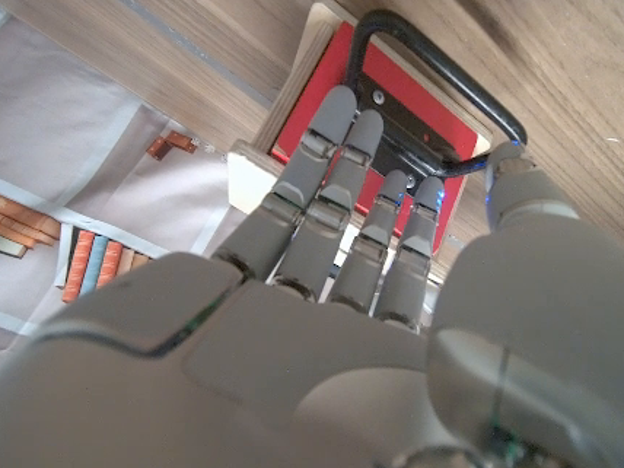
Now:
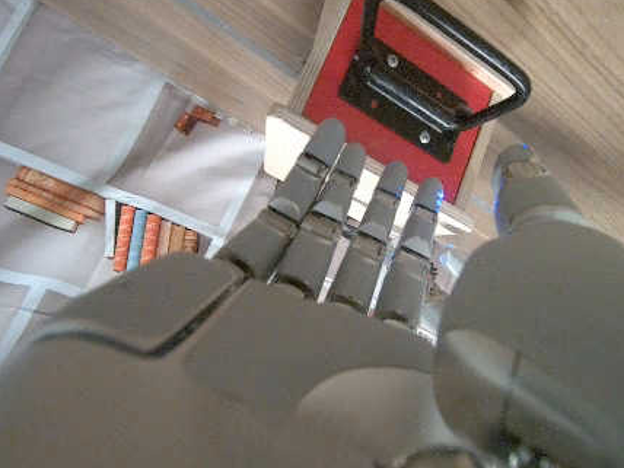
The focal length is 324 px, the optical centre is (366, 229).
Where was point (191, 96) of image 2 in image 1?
[167, 121]
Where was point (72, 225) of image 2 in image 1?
[19, 250]
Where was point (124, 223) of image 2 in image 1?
[81, 250]
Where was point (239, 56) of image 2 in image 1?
[217, 85]
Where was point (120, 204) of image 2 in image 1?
[78, 229]
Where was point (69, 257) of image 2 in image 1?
[12, 285]
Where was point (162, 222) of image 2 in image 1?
[124, 250]
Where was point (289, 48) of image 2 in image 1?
[268, 81]
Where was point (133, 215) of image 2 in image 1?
[92, 241]
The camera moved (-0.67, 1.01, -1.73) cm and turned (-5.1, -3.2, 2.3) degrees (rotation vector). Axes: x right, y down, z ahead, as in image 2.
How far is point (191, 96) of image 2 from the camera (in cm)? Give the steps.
In image 1: (167, 121)
Lens distortion: small, but non-square pixels can throw off triangulation
Depth by eye ~ 55.5 cm
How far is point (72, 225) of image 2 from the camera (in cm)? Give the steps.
In image 1: (19, 250)
Lens distortion: small
Corrected for the turn = (19, 250) rotated by (5.1, 3.2, -2.3) degrees = (57, 234)
Shift in x = 57 - 72 = -15 px
Pixels from centre = 57 - 366 = -309 px
Depth = (focal length * move right - pixels from centre * move ahead) / shift = (324 * (-0.67) - (-309) * (-1.73)) / (-15) = (-217.08 - 534.57) / (-15) = -751.65 / (-15) = 50.1 cm
